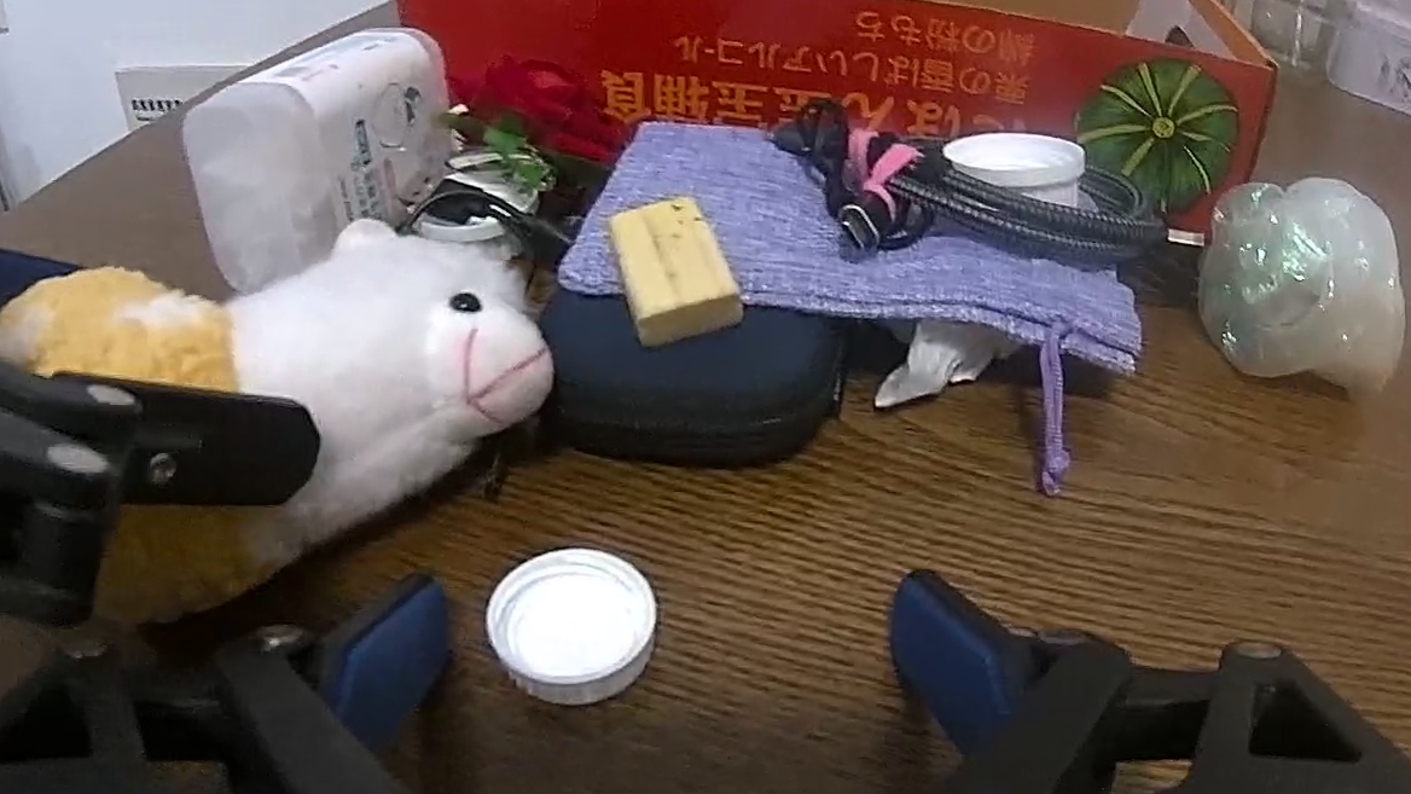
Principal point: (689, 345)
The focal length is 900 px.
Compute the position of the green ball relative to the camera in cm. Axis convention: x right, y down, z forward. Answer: 16.5, -8.6, 26.3
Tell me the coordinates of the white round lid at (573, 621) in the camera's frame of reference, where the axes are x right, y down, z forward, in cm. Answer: -1.8, 4.3, 15.6
